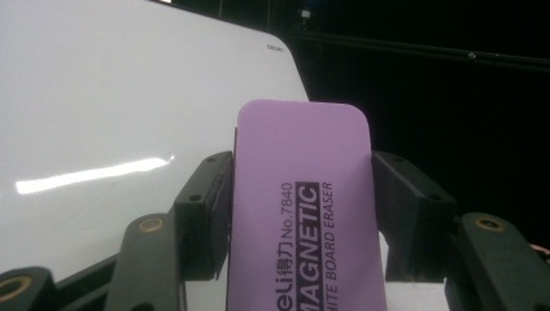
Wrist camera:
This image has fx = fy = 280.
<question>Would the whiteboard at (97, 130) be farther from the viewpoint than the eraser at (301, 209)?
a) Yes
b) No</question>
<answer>a)</answer>
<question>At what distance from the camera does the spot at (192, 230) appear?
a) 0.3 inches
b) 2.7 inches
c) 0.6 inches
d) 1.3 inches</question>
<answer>b)</answer>
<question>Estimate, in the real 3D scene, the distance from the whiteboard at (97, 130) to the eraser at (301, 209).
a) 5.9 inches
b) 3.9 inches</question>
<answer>a)</answer>
